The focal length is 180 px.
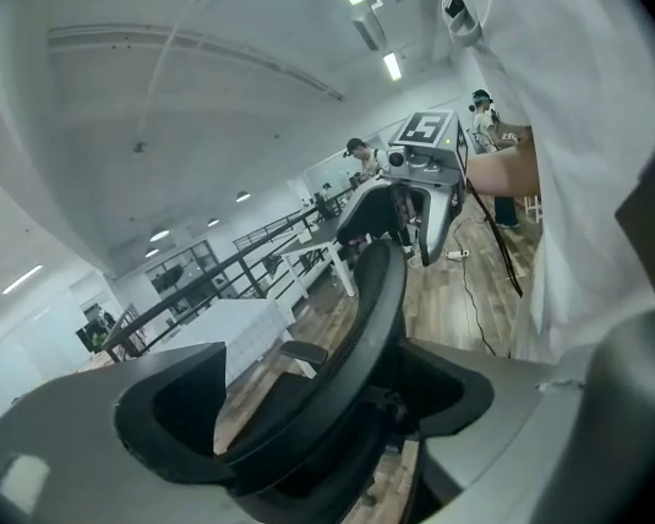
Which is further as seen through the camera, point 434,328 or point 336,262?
point 336,262

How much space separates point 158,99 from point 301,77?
248.1cm

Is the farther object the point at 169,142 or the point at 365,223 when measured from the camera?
the point at 169,142

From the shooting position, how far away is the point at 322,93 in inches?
132.02

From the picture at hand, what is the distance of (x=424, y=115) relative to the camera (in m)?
0.235

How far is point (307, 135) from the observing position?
4.920 metres

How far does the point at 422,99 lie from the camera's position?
3.435 m

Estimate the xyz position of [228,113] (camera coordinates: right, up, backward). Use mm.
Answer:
(-1844, 2837, -2566)

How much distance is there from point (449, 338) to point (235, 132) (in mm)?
4972

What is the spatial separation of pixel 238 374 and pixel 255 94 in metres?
4.176

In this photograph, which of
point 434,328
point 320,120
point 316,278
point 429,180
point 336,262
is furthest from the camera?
point 320,120

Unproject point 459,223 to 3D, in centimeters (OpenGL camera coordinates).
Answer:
(211.0, 56.8, -261.4)

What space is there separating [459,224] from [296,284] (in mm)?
2630

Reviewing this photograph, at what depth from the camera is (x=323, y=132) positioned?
480.3 centimetres

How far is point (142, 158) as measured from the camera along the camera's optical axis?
81.33 inches

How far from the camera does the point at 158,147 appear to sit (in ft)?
7.042

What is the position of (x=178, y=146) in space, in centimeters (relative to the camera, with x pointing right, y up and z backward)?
(-285.8, 221.5, -248.3)

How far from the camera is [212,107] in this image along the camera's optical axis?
2181mm

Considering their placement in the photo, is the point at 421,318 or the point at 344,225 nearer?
the point at 344,225

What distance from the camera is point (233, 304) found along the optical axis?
51.08 inches

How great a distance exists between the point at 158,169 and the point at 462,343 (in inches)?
207.38

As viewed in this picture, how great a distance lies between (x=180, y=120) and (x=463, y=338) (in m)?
4.520

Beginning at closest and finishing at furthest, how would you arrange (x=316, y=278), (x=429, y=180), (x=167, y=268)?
(x=429, y=180), (x=316, y=278), (x=167, y=268)
